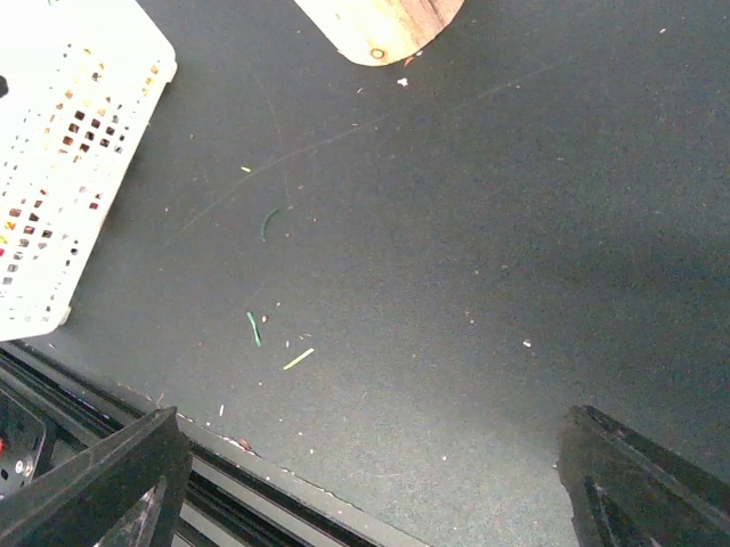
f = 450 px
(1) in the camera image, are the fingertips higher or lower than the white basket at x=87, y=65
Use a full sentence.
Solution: The fingertips are lower in the camera image.
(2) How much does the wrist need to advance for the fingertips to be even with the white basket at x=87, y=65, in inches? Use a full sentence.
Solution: The white basket at x=87, y=65 lies ahead of the gripper tips, along the gripper axis, by 11 in.
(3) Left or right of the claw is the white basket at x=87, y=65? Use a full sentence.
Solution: To line up with the white basket at x=87, y=65, the gripper must shift left.
